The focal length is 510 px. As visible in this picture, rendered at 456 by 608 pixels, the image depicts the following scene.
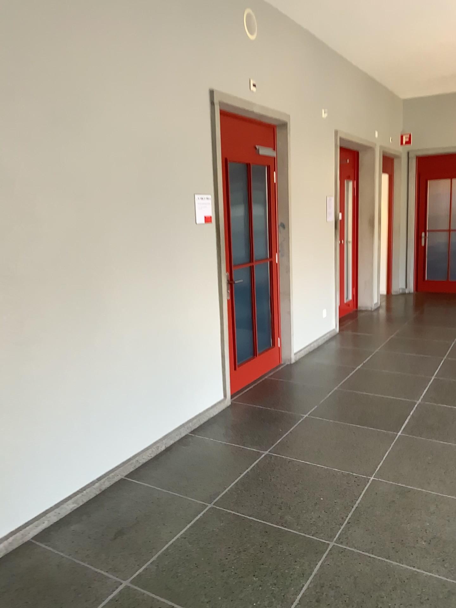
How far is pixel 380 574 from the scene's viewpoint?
7.17ft

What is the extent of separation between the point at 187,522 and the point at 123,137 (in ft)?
7.16

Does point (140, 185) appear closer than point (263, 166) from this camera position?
Yes

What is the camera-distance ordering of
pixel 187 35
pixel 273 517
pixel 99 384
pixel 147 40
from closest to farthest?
pixel 273 517
pixel 99 384
pixel 147 40
pixel 187 35

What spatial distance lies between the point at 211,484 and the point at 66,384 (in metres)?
1.01

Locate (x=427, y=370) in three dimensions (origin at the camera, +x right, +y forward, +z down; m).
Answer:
(1.92, 4.83, 0.70)

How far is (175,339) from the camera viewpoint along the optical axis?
359 cm

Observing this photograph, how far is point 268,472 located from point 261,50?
355 cm

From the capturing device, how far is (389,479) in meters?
2.92

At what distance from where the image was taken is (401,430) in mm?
3553

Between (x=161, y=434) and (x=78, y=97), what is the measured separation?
7.12ft

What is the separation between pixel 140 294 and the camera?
127 inches

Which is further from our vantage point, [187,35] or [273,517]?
[187,35]

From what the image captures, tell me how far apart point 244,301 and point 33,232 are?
2.37m

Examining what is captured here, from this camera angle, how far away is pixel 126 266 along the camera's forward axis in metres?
3.09

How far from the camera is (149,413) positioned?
3355mm

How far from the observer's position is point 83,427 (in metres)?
2.86

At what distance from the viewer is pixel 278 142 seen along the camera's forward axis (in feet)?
15.9

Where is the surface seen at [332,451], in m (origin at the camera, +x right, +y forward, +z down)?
(0.69, 3.29, 1.00)

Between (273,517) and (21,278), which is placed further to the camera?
(273,517)

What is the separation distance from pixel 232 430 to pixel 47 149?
2.26 meters

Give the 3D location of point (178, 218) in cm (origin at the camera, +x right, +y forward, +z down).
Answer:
(-34, 355, -55)

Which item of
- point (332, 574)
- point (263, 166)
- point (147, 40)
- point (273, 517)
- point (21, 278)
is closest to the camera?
point (332, 574)
